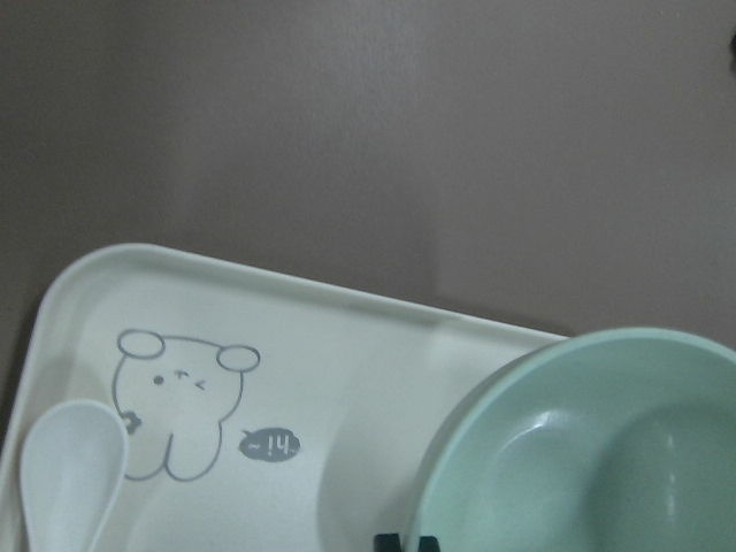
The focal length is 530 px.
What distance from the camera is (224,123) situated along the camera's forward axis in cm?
23.7

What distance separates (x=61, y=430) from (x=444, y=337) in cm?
18.1

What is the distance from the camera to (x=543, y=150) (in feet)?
1.039

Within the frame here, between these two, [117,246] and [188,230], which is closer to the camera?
[117,246]

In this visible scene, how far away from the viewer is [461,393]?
11.57 inches

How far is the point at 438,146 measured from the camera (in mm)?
286

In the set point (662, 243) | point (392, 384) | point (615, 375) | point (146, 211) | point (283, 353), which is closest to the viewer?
point (615, 375)

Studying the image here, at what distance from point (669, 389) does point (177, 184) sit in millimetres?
210

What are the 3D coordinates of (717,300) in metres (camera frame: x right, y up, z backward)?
(0.256, -0.016, -0.392)

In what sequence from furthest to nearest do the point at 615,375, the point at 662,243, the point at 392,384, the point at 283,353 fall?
the point at 662,243 → the point at 392,384 → the point at 283,353 → the point at 615,375

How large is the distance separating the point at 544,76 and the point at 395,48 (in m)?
0.100

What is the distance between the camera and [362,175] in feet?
0.875

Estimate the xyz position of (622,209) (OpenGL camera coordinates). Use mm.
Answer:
(165, 45, -347)

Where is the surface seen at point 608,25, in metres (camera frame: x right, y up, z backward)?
(0.152, 0.161, -0.338)

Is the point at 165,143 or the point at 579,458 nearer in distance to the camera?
the point at 579,458

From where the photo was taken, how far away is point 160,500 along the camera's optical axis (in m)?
0.228

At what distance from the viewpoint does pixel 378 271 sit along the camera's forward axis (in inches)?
10.70

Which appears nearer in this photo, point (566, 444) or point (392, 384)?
point (566, 444)

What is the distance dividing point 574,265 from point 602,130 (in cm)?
8.8

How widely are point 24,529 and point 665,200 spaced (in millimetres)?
399

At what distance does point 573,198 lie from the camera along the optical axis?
32.8cm

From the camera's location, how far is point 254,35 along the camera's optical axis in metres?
0.242

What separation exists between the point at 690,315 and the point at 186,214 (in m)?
0.345
